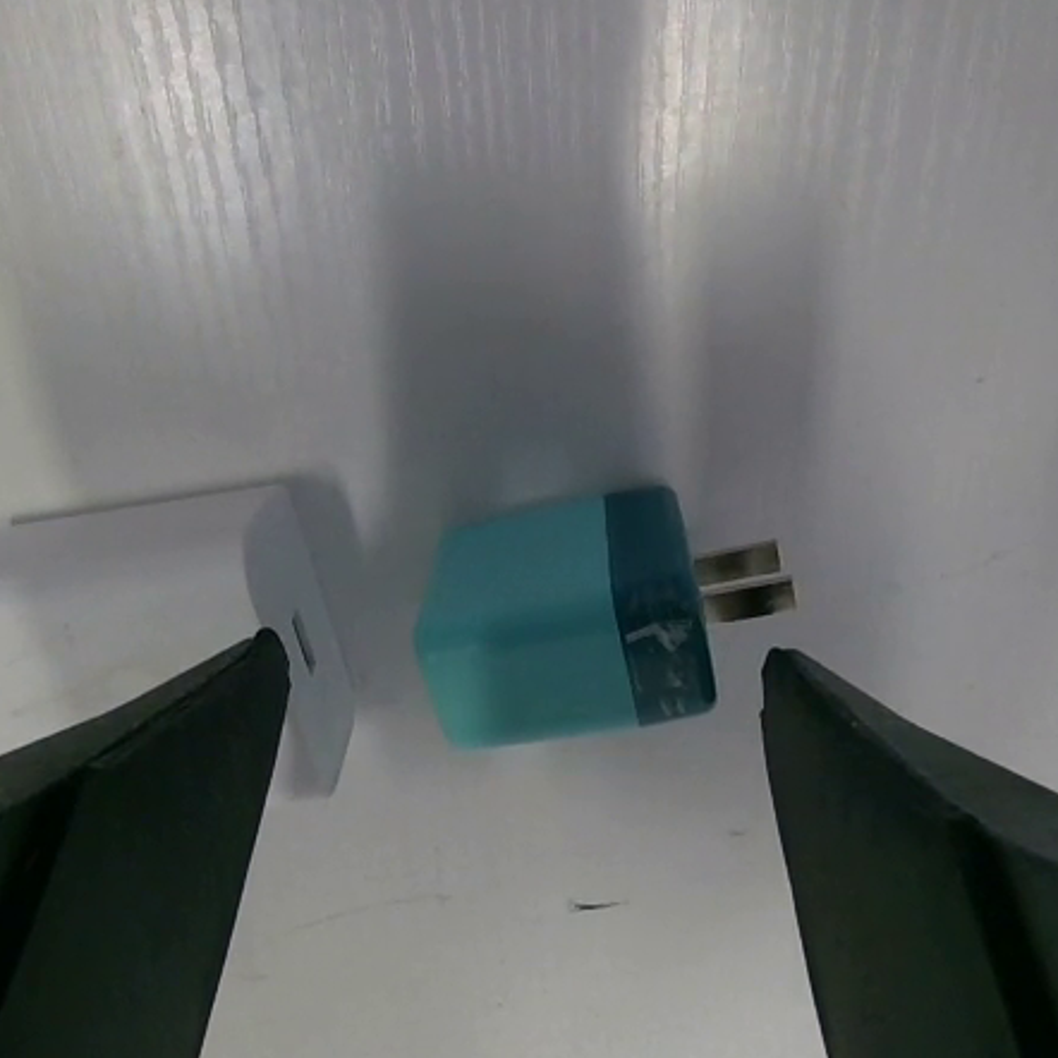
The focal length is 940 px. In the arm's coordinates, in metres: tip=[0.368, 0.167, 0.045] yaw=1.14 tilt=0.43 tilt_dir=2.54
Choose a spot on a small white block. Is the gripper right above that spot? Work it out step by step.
Small white block: pixel (132, 630)
Going straight down, the gripper lands at: (521, 663)
Gap right in the picture ≈ -0.062 m
Gap up in the picture ≈ 0.003 m
Picture right, in the arm's axes = (cos(yaw), sin(yaw)) = (cos(1.14), sin(1.14)) = (0.418, 0.909)
Picture up, in the arm's axes = (-sin(yaw), cos(yaw)) = (-0.909, 0.418)
Move = gap right × picture right + gap up × picture up = -0.062 × (0.418, 0.909) + 0.003 × (-0.909, 0.418) = (-0.029, -0.055) m
New position = tip + move = (0.368, 0.167) + (-0.029, -0.055) = (0.339, 0.112) m
Distance to move = √((-0.029)² + (-0.055)²) = 0.062 m
Lined up (within 0.02 m)? 0.062 ≥ 0.02, so no
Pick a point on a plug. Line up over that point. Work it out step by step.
Plug: pixel (563, 613)
Going straight down, the gripper lands at: (521, 663)
Gap right in the picture ≈ 0.006 m
Gap up in the picture ≈ 0.011 m
Picture right, in the arm's axes = (cos(yaw), sin(yaw)) = (cos(1.14), sin(1.14)) = (0.418, 0.909)
Picture up, in the arm's axes = (-sin(yaw), cos(yaw)) = (-0.909, 0.418)
Move = gap right × picture right + gap up × picture up = 0.006 × (0.418, 0.909) + 0.011 × (-0.909, 0.418) = (-0.007, 0.010) m
New position = tip + move = (0.368, 0.167) + (-0.007, 0.010) = (0.361, 0.177) m
Distance to move = √((-0.007)² + 0.010²) = 0.012 m
Lined up before the move (within 0.02 m)? 0.012 < 0.02, so yes
